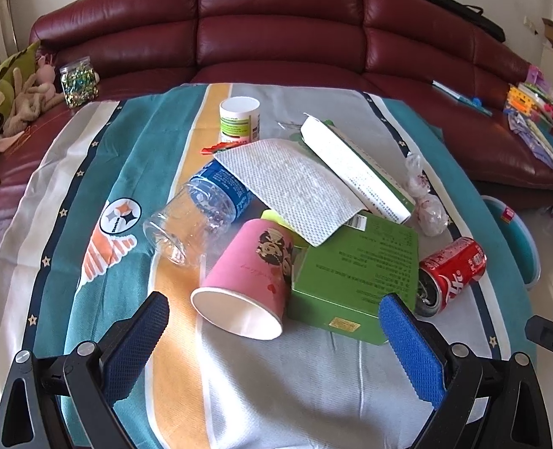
The spot at pixel (227,205) is at a depth of 24.5 cm.
The depth of the spot at pixel (364,96) is 53.9 cm.
The camera is separated from the spot at pixel (205,129) by 40.5 cm.
Checking the spot at pixel (268,370) against the spot at pixel (340,23), the farther from the camera turns out to be the spot at pixel (340,23).
The spot at pixel (228,410) appears at a camera distance of 16.4 cm.
Measured from the camera, the spot at pixel (109,80) is 69.9 cm away.
